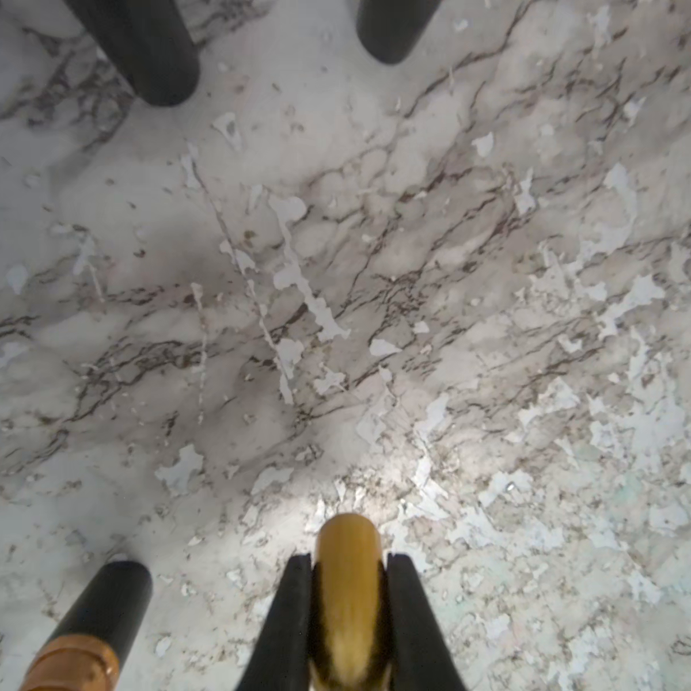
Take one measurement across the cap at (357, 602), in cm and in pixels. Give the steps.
Actual size ~ 1.6 cm
Opposite edges: (311, 602), (387, 602)
Size in pixels = 387 - 311 = 76 px
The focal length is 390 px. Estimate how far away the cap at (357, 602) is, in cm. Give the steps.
Distance = focal length * actual size / size in pixels = 390 * 1.6 / 76 = 8.2 cm
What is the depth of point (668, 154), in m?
0.12
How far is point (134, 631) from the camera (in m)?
0.11
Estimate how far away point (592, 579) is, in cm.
14.6
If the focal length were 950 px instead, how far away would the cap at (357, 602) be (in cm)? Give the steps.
Distance = focal length * actual size / size in pixels = 950 * 1.6 / 76 = 20.0 cm
